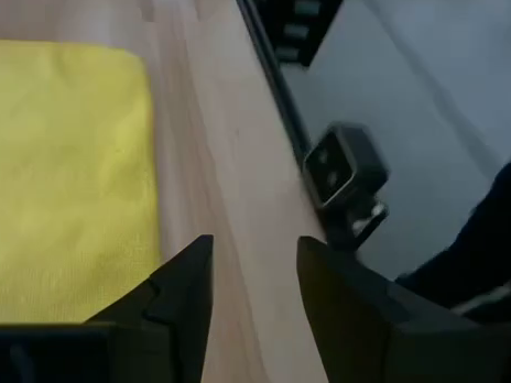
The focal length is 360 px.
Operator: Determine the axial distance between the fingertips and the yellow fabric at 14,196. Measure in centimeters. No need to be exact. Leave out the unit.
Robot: 10
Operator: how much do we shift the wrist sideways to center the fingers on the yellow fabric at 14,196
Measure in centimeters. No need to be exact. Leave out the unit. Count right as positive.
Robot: -13
